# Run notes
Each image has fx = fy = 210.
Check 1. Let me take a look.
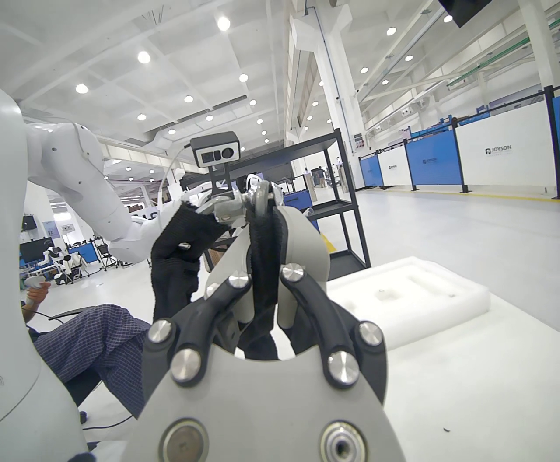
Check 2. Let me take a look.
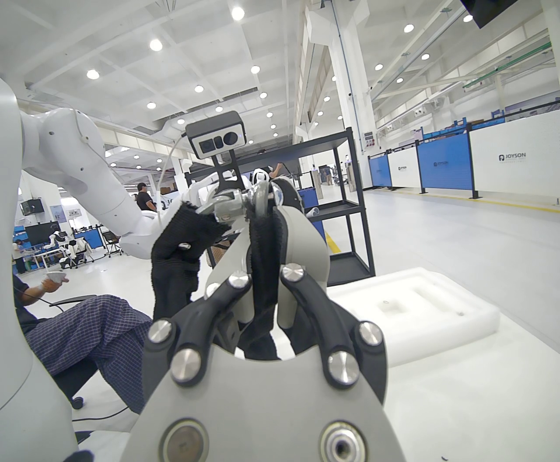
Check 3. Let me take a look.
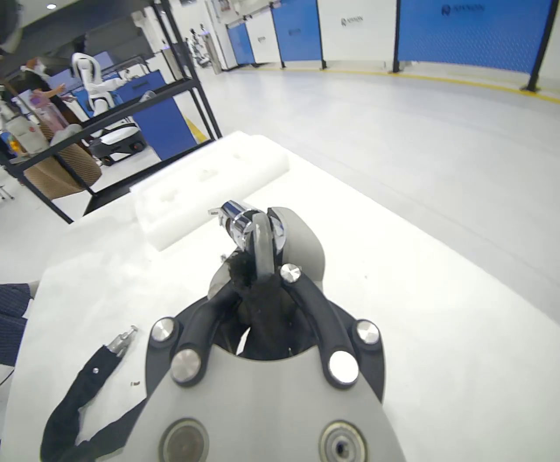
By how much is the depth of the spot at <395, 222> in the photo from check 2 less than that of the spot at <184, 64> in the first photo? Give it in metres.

1.61

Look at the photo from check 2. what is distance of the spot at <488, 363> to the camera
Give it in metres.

0.28

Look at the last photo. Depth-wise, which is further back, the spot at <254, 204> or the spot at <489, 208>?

spot at <489, 208>

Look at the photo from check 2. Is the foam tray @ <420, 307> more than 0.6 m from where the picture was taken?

No

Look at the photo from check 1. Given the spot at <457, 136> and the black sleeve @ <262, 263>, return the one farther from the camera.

spot at <457, 136>

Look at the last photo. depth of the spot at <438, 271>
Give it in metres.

0.23

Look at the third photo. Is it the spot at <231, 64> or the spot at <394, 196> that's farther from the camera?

spot at <231, 64>

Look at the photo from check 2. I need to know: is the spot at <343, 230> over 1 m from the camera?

Yes

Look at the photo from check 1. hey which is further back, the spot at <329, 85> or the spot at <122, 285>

spot at <329, 85>

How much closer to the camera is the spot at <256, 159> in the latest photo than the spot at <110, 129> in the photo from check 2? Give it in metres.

5.02

